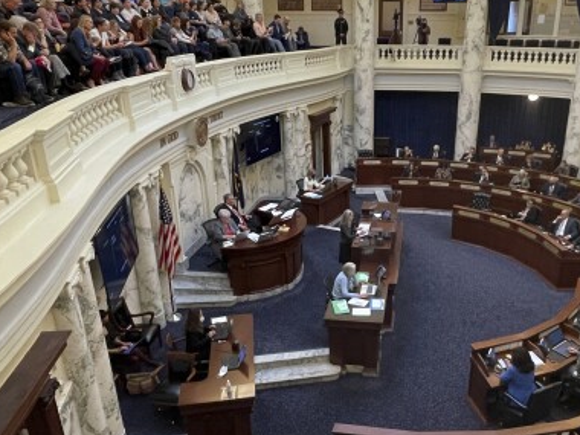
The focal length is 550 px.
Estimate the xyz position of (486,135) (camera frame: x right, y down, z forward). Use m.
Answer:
(6.89, -2.85, 18.53)

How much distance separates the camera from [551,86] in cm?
1558

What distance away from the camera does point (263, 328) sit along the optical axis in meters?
9.78

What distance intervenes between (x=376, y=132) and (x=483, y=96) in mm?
3796

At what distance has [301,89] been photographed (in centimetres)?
1514

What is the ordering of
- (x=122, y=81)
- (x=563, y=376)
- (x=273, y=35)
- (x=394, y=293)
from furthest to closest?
(x=273, y=35) → (x=394, y=293) → (x=122, y=81) → (x=563, y=376)

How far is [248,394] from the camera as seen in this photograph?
6707mm

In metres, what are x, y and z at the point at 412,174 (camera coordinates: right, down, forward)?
(3.74, -1.26, 16.15)

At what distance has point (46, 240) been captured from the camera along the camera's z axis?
451 cm

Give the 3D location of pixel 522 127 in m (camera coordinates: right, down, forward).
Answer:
(7.91, -3.03, 17.85)

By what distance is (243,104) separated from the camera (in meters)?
12.7

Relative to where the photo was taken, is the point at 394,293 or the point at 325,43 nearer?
the point at 394,293

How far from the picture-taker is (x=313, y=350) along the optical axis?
900 centimetres

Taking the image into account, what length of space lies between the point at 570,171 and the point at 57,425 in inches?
563

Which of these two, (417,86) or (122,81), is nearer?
(122,81)

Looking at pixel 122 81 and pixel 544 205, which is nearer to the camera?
pixel 122 81

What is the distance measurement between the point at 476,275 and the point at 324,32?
473 inches

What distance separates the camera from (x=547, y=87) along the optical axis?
1570 cm

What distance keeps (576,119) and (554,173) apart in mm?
1587

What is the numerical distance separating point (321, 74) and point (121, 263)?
9297mm

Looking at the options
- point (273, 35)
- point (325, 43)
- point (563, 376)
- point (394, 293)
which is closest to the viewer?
point (563, 376)

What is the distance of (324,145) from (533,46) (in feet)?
25.1

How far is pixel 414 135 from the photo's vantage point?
62.3ft
